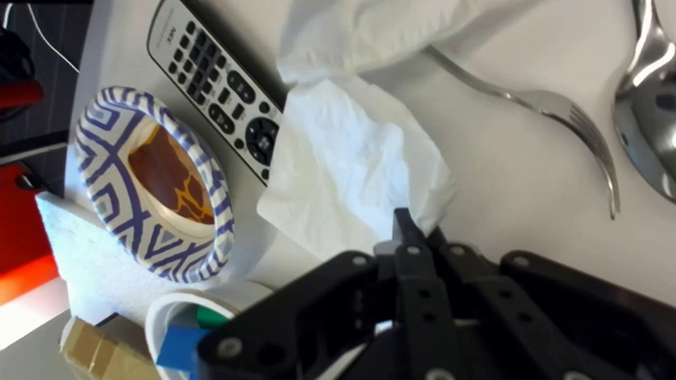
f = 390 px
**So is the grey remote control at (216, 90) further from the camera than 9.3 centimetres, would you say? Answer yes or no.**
Yes.

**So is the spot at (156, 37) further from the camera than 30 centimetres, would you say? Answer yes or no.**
No.

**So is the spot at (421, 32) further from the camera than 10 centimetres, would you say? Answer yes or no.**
Yes.

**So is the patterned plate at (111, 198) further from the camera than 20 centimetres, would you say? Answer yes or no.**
Yes.

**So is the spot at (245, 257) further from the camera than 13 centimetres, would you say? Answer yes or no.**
Yes.

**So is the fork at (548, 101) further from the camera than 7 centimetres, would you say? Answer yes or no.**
Yes.

